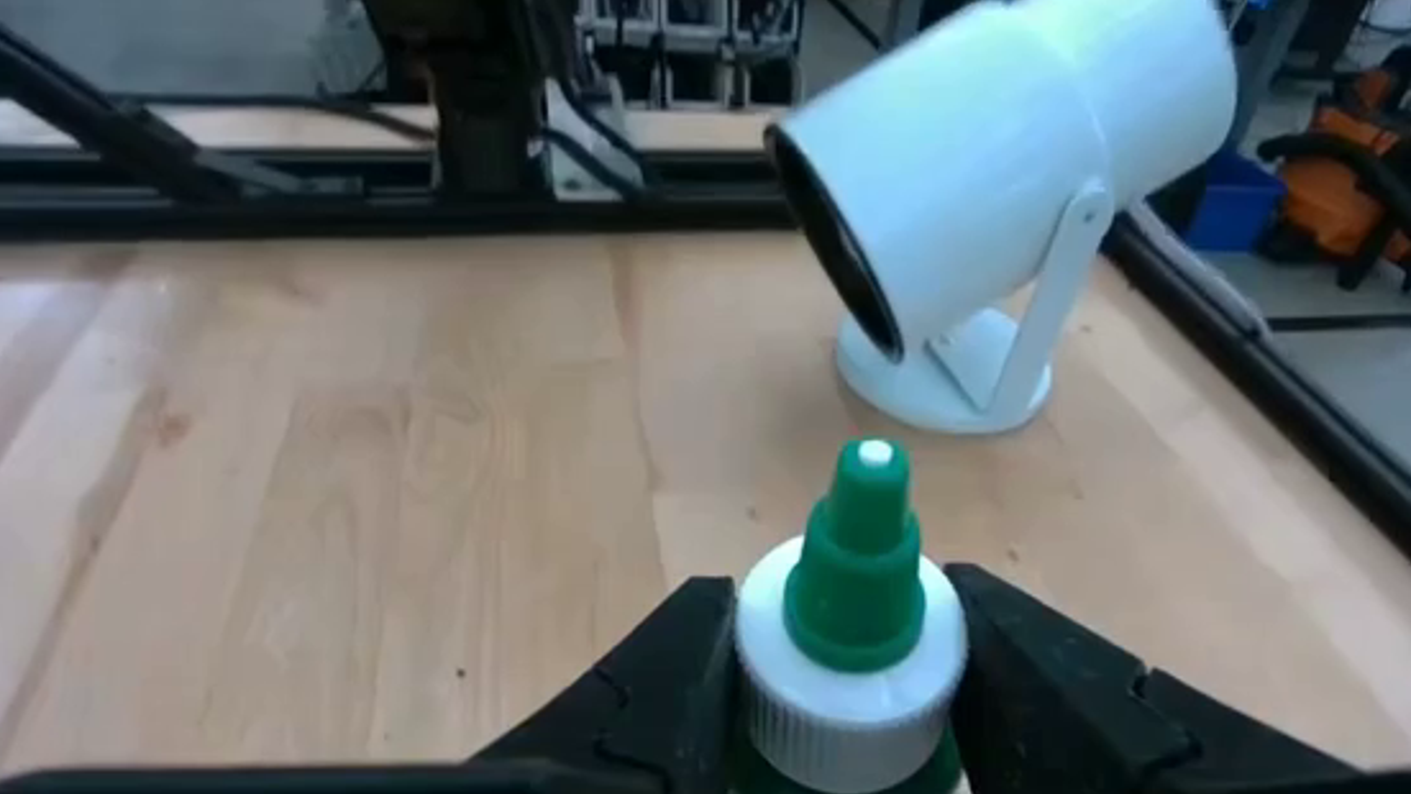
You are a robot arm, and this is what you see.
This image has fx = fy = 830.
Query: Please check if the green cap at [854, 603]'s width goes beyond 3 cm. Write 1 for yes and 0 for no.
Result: 0
